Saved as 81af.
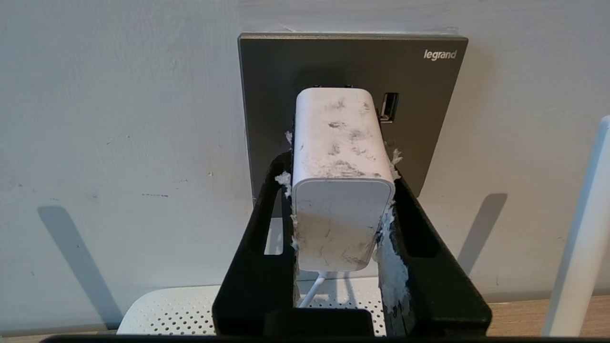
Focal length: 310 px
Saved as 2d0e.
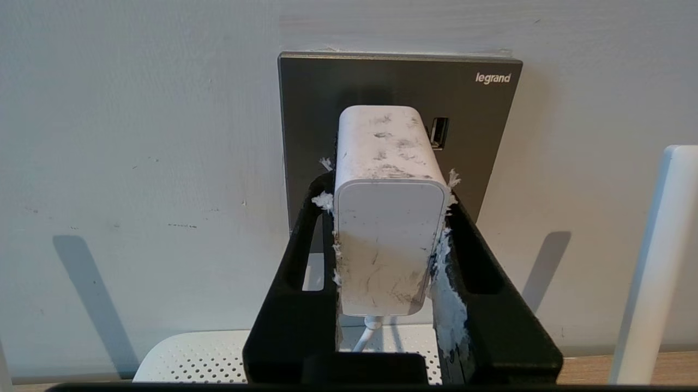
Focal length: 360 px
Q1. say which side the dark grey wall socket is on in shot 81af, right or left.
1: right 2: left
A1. 1

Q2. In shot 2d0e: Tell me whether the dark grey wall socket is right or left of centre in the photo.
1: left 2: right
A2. 2

